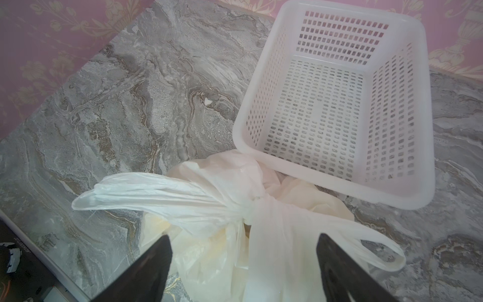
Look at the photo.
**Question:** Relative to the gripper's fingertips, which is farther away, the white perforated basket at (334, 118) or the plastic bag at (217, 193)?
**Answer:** The white perforated basket

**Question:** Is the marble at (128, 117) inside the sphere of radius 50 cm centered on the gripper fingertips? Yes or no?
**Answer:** Yes

